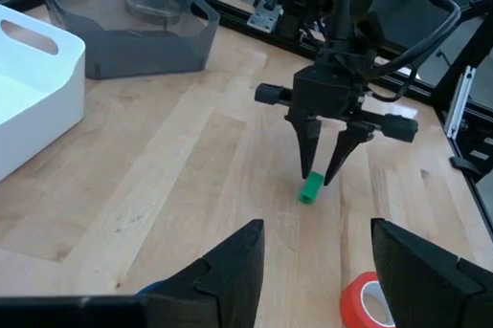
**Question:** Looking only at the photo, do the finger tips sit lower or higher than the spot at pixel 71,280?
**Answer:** The finger tips are higher in the photo.

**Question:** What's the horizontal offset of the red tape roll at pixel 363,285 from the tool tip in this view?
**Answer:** About 5.8 cm to the right.

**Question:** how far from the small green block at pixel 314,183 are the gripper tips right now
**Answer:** Around 25.3 cm to the small green block at pixel 314,183.

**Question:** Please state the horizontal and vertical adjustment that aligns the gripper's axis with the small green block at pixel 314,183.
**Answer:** The in-plane displacement from the gripper axis to the small green block at pixel 314,183 amounts to 2.0 cm to the right and 7.7 cm down.

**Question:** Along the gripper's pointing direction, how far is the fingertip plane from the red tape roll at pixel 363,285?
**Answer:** 13.2 cm from the fingertips.

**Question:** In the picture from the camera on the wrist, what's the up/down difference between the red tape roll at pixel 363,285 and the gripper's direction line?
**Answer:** Around 13.4 cm down, I think.

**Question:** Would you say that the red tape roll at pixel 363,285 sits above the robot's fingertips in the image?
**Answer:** No.

